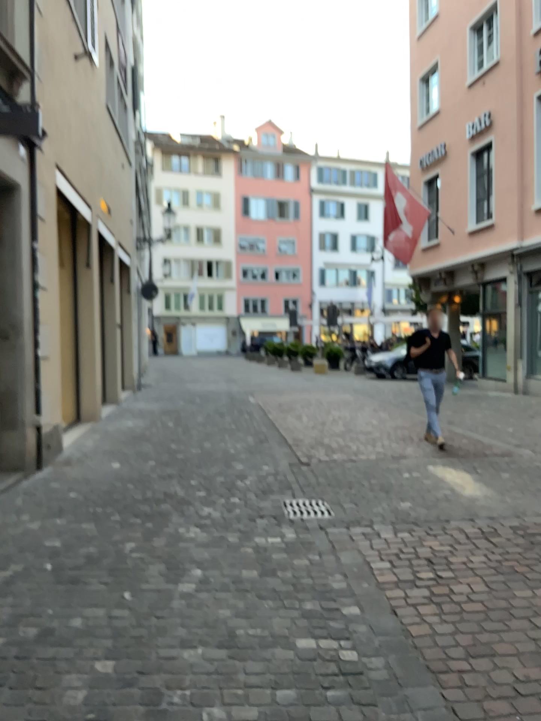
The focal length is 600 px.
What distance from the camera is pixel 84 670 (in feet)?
7.57

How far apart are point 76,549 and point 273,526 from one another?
1.27m

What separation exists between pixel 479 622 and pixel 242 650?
3.54ft

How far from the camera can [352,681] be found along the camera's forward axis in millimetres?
2316

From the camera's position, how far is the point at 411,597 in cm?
300

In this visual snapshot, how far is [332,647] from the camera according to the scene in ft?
8.34

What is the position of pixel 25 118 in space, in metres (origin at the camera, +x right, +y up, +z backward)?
(-1.83, 1.76, -4.53)

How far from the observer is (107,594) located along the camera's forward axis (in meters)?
2.97

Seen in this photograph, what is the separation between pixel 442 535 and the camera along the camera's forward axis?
3.85 meters

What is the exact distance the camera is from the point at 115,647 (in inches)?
97.6

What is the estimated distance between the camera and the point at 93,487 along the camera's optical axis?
4.93m

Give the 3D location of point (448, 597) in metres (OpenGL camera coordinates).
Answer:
(0.88, -1.21, -2.98)

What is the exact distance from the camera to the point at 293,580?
319 centimetres

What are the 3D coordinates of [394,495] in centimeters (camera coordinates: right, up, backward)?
(98, -112, -473)

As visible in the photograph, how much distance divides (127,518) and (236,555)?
1.00 m
